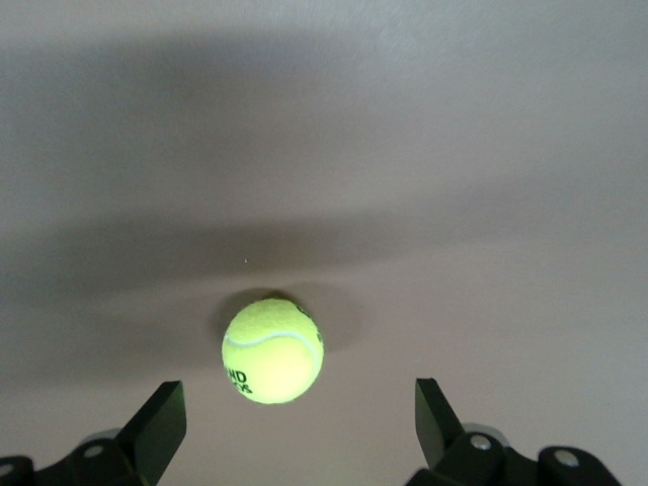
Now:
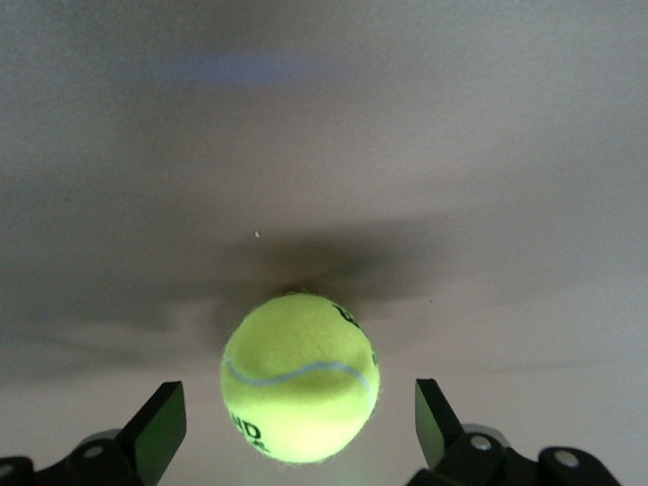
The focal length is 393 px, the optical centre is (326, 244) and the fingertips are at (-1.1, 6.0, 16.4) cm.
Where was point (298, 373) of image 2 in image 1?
[268, 338]
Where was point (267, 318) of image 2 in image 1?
[251, 310]
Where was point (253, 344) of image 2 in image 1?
[242, 324]
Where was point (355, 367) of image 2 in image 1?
[304, 336]
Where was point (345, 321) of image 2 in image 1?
[299, 312]
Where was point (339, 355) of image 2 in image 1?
[294, 329]
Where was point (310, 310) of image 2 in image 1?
[277, 305]
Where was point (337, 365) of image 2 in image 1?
[292, 333]
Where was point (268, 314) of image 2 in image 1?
[252, 308]
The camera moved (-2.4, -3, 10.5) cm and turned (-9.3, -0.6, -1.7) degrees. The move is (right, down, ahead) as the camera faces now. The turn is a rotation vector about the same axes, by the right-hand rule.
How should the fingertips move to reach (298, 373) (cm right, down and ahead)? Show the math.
In image 1: (268, 338)
Lens distortion: small
Corrected for the turn = (268, 338) rotated by (9.3, 0.6, 1.7) degrees = (272, 271)
Disparity in y = 271 − 373 = -102 px
Pixels from centre = 271 − 244 = 27 px
Depth = (focal length × move down − pixels from centre × move ahead) ÷ disparity = (393 × (-3) − 27 × 10.5) ÷ (-102) = (-1179 − 283.5) ÷ (-102) = -1462.5 ÷ (-102) = 14.3 cm
Right of the camera = (x − centre x) × depth ÷ focal length = (298 − 326) × 14.3 ÷ 393 = -1.0 cm
Down from the camera = (y − centre y) × depth ÷ focal length = (373 − 244) × 14.3 ÷ 393 = 4.7 cm
Offset = (right, down, depth) − fingertips = (-1.0, 4.7, 14.3) − (-1.1, 6.0, 16.4) = (0.1, -1.3, -2.1) cm
Would the fingertips close on that exact spot? maybe
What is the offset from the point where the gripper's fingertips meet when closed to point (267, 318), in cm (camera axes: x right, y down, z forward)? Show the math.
In image 1: (251, 310)
Lens distortion: small
Corrected for the turn = (251, 310) rotated by (9.3, 0.6, 1.7) degrees = (255, 243)
Disparity in y = 243 − 318 = -75 px
Pixels from centre = 243 − 244 = -1 px
Depth = (focal length × move down − pixels from centre × move ahead) ÷ disparity = (393 × (-3) − (-1) × 10.5) ÷ (-75) = (-1179 − (-10.5)) ÷ (-75) = -1168.5 ÷ (-75) = 15.6 cm
Right of the camera = (x − centre x) × depth ÷ focal length = (267 − 326) × 15.6 ÷ 393 = -2.3 cm
Down from the camera = (y − centre y) × depth ÷ focal length = (318 − 244) × 15.6 ÷ 393 = 2.9 cm
Offset = (right, down, depth) − fingertips = (-2.3, 2.9, 15.6) − (-1.1, 6.0, 16.4) = (-1.2, -3.1, -0.8) cm
Would the fingertips close on that exact spot? no
